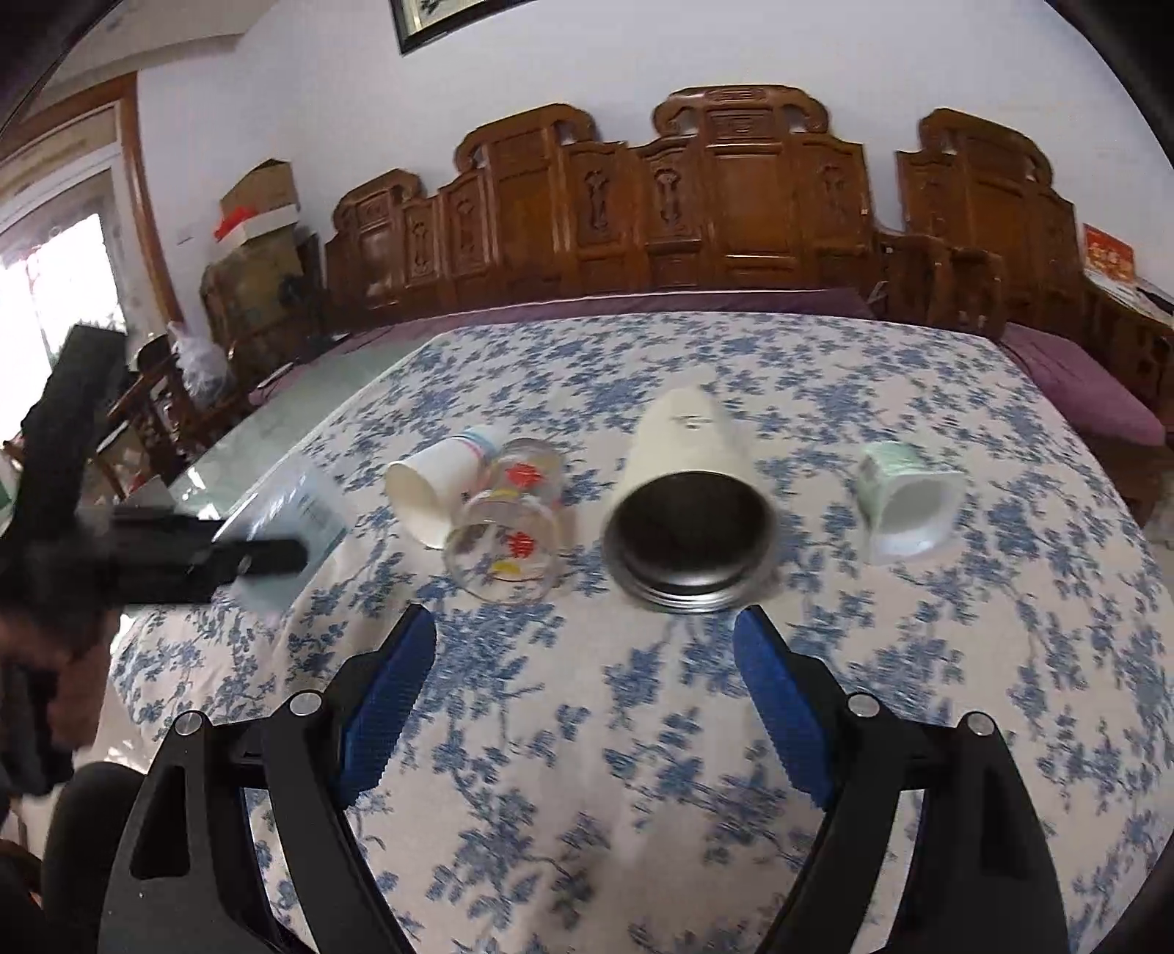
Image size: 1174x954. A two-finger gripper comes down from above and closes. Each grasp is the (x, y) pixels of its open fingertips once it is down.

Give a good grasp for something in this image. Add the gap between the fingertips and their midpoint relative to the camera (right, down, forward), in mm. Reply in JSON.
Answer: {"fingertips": [[616, 473], [754, 452]], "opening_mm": 82, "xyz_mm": [59, -18, 256]}

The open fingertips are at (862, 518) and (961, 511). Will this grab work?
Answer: Yes

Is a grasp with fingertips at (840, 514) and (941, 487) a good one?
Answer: Yes

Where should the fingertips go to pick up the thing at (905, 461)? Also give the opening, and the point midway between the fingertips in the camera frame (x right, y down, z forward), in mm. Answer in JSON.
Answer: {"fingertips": [[850, 483], [962, 507]], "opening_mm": 82, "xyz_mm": [204, 0, 232]}

